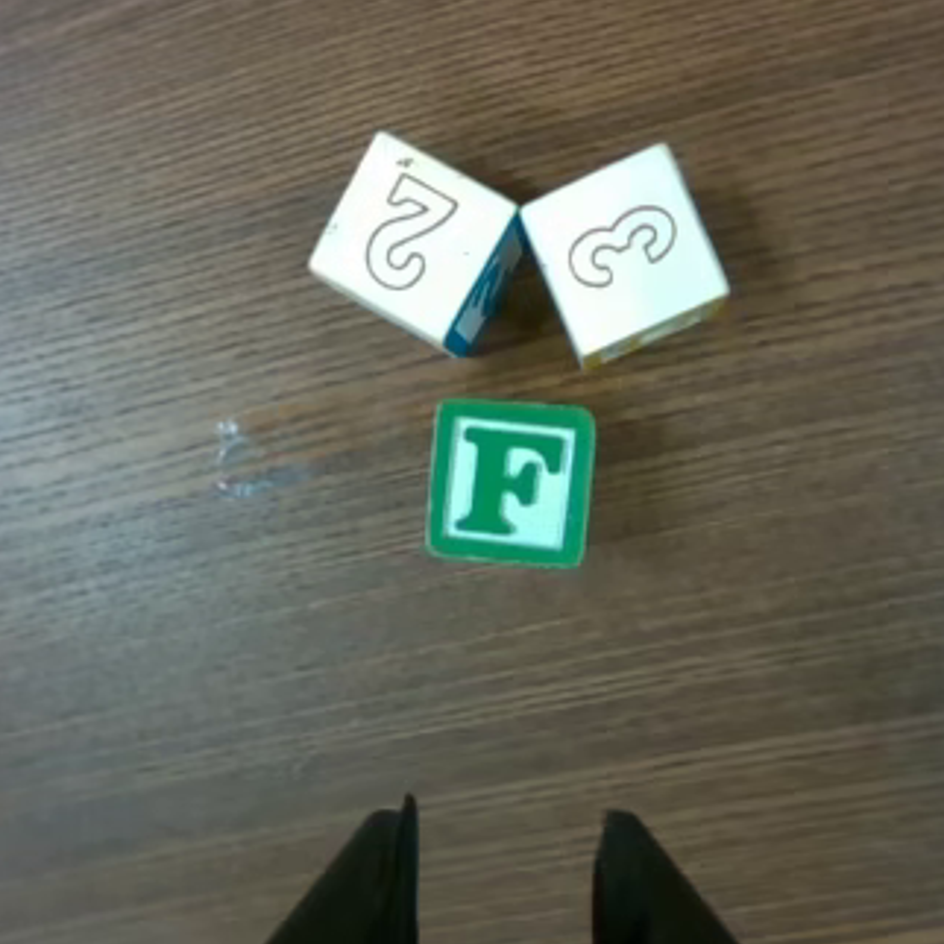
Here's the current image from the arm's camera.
width (the green-faced cube at [508, 482]) (centimeters) = 2.9
